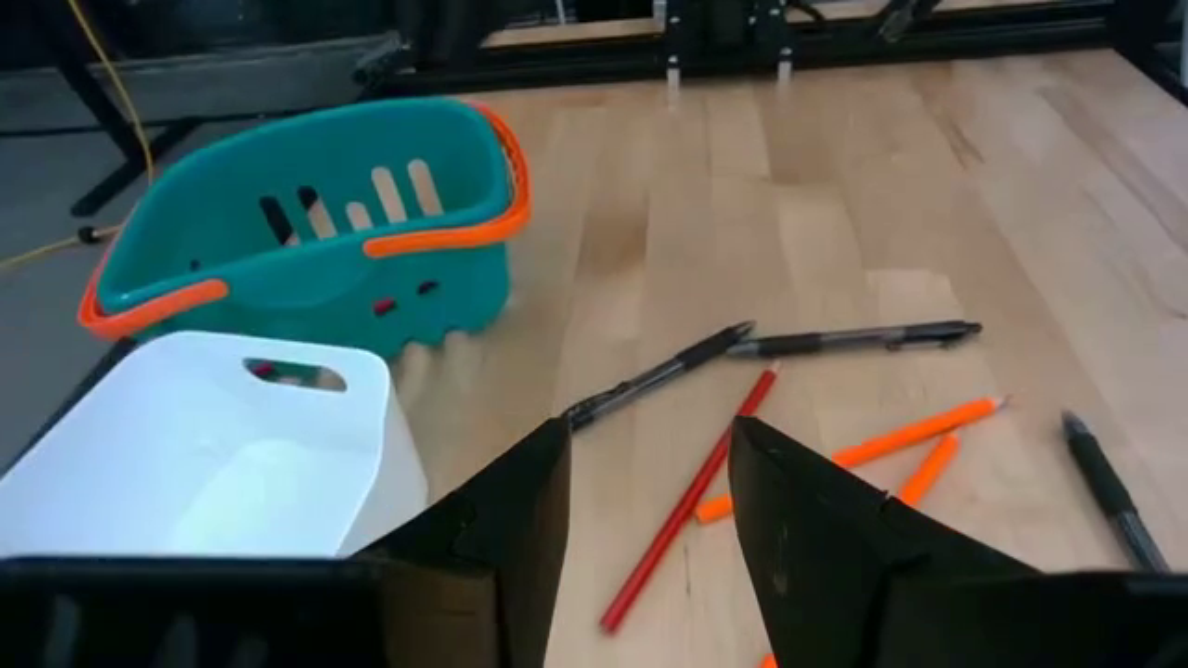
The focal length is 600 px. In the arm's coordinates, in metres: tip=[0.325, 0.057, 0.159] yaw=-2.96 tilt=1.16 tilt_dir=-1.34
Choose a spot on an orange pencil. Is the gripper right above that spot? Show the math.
Orange pencil: at (979, 409)
Spot straight below the gripper: below the image
Error right in the image ≈ 0.164 m
Error up in the image ≈ 0.129 m
Image right, in the arm's axes = (cos(yaw), sin(yaw)) = (cos(-2.96), sin(-2.96)) = (-0.984, -0.181)
Image up, in the arm's axes = (-sin(yaw), cos(yaw)) = (0.181, -0.984)
Move = error right * image right + error up * image up = 0.164 * (-0.984, -0.181) + 0.129 * (0.181, -0.984) = (-0.138, -0.157) m
New position = tip + move = (0.325, 0.057) + (-0.138, -0.157) = (0.187, -0.100) m
Distance to move = sqrt((-0.138)^2 + (-0.157)^2) = 0.209 m
Lined up (within 0.02 m)? 0.209 >= 0.02, so no
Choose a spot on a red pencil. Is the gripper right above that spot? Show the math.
Red pencil: at (613, 618)
Spot straight below the gripper: below the image
Error right in the image ≈ -0.024 m
Error up in the image ≈ 0.035 m
Image right, in the arm's axes = (cos(yaw), sin(yaw)) = (cos(-2.96), sin(-2.96)) = (-0.984, -0.181)
Image up, in the arm's axes = (-sin(yaw), cos(yaw)) = (0.181, -0.984)
Move = error right * image right + error up * image up = -0.024 * (-0.984, -0.181) + 0.035 * (0.181, -0.984) = (0.030, -0.030) m
New position = tip + move = (0.325, 0.057) + (0.030, -0.030) = (0.355, 0.027) m
Distance to move = sqrt(0.030^2 + (-0.030)^2) = 0.042 m
Lined up (within 0.02 m)? 0.042 >= 0.02, so no
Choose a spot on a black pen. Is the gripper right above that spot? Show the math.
Black pen: at (947, 333)
Spot straight below the gripper: below the image
Error right in the image ≈ 0.168 m
Error up in the image ≈ 0.180 m
Image right, in the arm's axes = (cos(yaw), sin(yaw)) = (cos(-2.96), sin(-2.96)) = (-0.984, -0.181)
Image up, in the arm's axes = (-sin(yaw), cos(yaw)) = (0.181, -0.984)
Move = error right * image right + error up * image up = 0.168 * (-0.984, -0.181) + 0.180 * (0.181, -0.984) = (-0.133, -0.208) m
New position = tip + move = (0.325, 0.057) + (-0.133, -0.208) = (0.192, -0.151) m
Distance to move = sqrt((-0.133)^2 + (-0.208)^2) = 0.247 m
Lined up (within 0.02 m)? 0.247 >= 0.02, so no
